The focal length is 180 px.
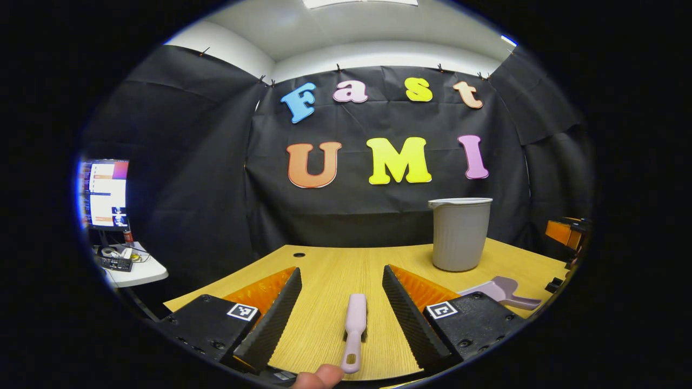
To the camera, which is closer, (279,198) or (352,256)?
(352,256)

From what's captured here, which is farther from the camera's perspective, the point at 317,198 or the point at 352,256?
the point at 317,198

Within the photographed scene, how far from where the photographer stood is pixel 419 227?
69.6 centimetres

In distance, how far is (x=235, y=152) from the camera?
781 millimetres

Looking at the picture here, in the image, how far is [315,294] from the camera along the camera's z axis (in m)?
0.34

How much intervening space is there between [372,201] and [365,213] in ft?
0.21

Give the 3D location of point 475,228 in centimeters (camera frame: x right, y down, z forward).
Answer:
(31.8, 8.4, 32.4)

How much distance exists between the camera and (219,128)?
0.65 m

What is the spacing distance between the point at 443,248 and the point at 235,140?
1068 mm

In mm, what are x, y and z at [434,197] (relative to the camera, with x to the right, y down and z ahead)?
(399, -1, 686)

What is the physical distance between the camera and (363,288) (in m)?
0.36

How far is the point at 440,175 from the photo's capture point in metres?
0.68

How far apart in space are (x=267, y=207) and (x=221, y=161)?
0.37 m

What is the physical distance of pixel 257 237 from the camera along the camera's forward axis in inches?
31.84

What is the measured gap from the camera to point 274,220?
2.611 ft

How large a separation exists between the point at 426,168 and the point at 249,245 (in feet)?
3.35

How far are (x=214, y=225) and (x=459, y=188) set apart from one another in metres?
1.17

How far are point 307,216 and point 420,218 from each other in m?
0.50

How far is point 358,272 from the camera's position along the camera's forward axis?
1.491 feet

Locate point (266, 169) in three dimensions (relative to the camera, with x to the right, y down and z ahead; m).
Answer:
(-0.392, -0.163, 0.807)

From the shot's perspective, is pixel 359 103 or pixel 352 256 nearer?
pixel 352 256
